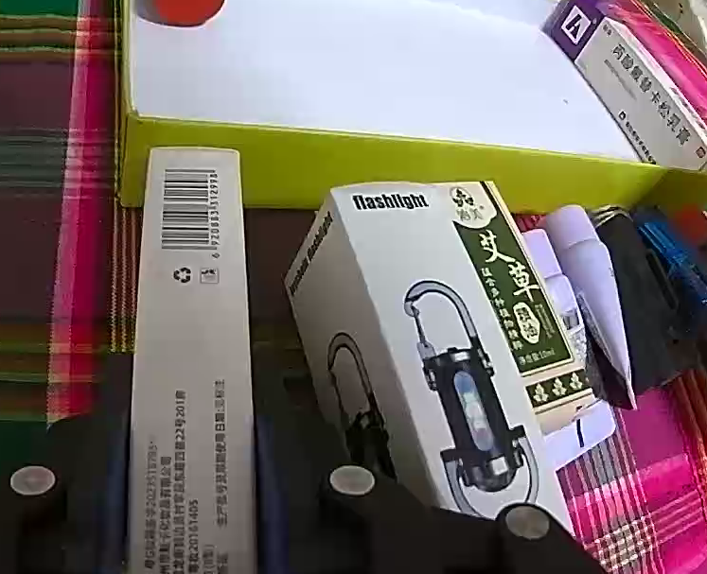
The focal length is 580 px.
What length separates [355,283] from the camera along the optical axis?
0.119 meters

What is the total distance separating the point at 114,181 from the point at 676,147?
256 millimetres

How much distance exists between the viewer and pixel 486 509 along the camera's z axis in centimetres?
10.0

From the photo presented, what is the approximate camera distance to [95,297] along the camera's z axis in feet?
0.451

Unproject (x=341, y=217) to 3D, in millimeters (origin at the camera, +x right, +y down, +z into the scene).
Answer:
(-3, -14, 122)

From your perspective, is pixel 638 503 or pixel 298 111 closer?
pixel 638 503

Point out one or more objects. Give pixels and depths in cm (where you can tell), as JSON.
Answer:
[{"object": "white flashlight box", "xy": [426, 357], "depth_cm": 11.1}, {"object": "shallow yellow-green tray", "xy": [388, 173]}, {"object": "smaller green-labelled box", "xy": [516, 287], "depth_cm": 14.5}]

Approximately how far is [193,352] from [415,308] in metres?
0.044

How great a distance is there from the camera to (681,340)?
18.3 cm

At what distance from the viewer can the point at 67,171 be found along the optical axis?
15.4cm

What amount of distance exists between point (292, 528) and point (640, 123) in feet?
0.908

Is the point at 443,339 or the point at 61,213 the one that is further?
the point at 61,213

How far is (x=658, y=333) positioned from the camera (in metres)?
0.181

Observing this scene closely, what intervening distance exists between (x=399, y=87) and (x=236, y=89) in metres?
0.070

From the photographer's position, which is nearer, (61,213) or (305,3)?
(61,213)

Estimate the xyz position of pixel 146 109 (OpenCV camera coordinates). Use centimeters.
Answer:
(-6.6, -5.8, 17.4)

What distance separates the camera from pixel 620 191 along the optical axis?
0.217m

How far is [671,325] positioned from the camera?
184mm
